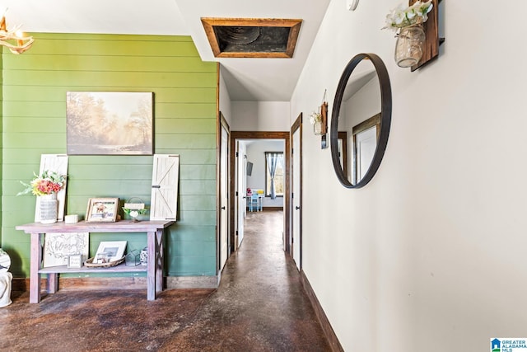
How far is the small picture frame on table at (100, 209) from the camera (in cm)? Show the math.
Edges: (87, 209), (118, 209)
Real size ≈ 36.9 cm
Size in the image = 118 − 87 = 31 px
Focal length ≈ 250 px
Distance = focal length × real size / size in the image = 250 × 36.9 / 31 = 297.6 cm
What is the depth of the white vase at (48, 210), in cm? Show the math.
Edges: (48, 194), (48, 223)
Real size ≈ 32.9 cm
Size in the image = 223 − 194 = 29 px
Distance = focal length × real size / size in the image = 250 × 32.9 / 29 = 283.6 cm
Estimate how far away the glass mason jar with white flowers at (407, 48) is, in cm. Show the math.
Edges: (412, 24), (407, 68)
Real size ≈ 15.3 cm
Size in the image = √((412 − 407)² + (68 − 24)²) = 44 px
Distance = focal length × real size / size in the image = 250 × 15.3 / 44 = 86.9 cm
